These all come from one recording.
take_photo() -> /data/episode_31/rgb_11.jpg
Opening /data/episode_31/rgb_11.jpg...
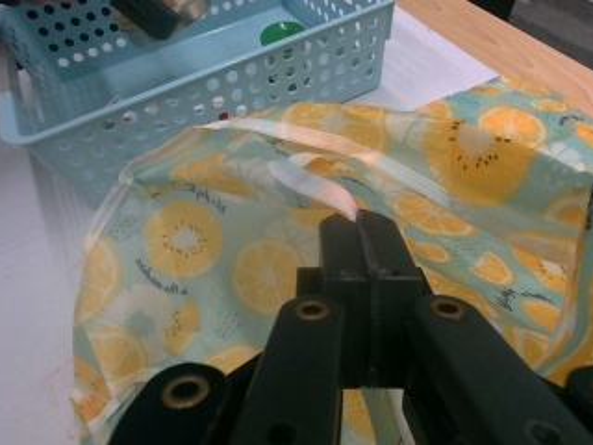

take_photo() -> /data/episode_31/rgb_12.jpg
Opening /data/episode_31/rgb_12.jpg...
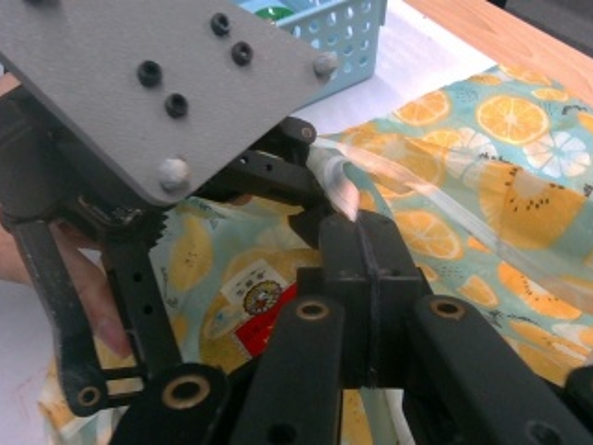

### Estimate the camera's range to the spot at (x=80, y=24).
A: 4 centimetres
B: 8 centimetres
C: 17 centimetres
B

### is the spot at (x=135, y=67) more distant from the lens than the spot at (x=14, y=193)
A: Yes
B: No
B

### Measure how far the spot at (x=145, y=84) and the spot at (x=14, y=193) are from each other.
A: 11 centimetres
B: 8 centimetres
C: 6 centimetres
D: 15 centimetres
C

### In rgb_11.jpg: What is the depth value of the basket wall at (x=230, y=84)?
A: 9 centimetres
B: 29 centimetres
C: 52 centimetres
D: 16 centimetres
B

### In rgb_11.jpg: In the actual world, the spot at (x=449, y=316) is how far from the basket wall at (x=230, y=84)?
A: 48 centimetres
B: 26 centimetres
B

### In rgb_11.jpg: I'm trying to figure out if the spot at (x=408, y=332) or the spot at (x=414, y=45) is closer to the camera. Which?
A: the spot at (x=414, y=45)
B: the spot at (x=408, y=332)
B

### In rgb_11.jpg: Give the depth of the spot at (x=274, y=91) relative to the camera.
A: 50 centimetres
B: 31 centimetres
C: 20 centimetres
B

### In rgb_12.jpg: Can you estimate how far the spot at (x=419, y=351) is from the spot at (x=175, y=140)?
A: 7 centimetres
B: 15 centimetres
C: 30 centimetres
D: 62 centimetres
A

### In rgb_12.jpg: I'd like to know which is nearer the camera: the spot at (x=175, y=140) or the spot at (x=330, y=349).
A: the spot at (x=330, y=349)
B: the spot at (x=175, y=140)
A

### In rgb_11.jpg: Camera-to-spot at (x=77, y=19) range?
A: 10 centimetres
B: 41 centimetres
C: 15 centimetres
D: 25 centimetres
B

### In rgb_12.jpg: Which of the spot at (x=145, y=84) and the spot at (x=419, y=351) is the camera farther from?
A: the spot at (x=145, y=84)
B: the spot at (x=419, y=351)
A

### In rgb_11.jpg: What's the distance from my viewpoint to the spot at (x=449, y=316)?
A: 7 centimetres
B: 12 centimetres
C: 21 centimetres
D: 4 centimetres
A

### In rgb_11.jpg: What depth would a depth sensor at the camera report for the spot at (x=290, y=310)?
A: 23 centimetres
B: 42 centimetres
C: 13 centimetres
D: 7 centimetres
D

